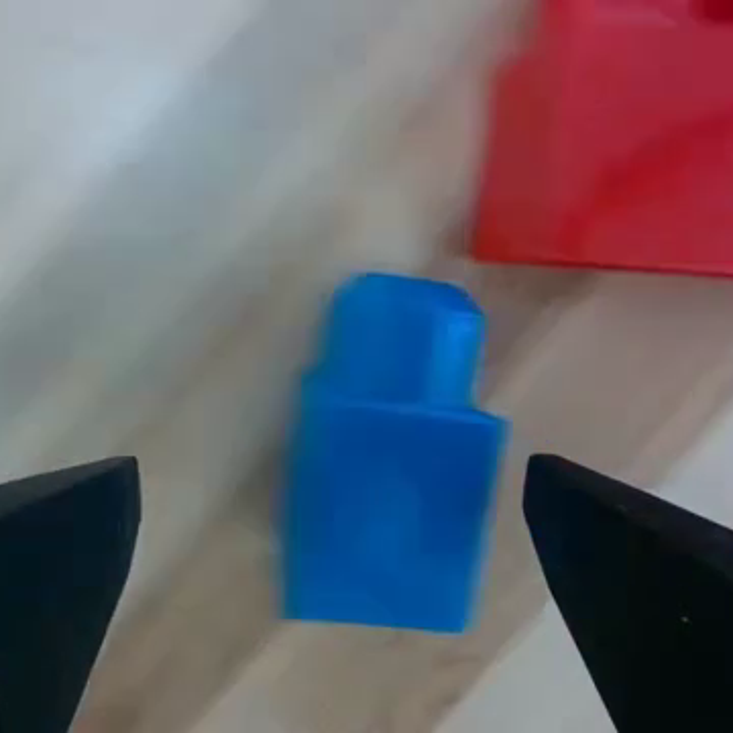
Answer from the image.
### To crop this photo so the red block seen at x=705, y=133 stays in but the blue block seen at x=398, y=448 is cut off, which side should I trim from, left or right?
left

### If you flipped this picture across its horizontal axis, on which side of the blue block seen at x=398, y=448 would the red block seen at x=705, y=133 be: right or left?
right

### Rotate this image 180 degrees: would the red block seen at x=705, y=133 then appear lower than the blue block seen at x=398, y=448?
yes

